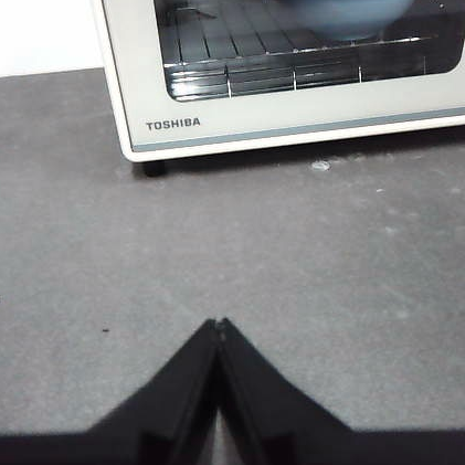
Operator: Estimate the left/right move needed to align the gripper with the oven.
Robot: right by 1.4 cm
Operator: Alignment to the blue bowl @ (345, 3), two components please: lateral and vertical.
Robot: right by 9.1 cm / up by 9.9 cm
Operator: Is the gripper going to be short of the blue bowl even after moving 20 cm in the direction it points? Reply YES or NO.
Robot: YES
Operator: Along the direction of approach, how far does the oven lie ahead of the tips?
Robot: 29.0 cm
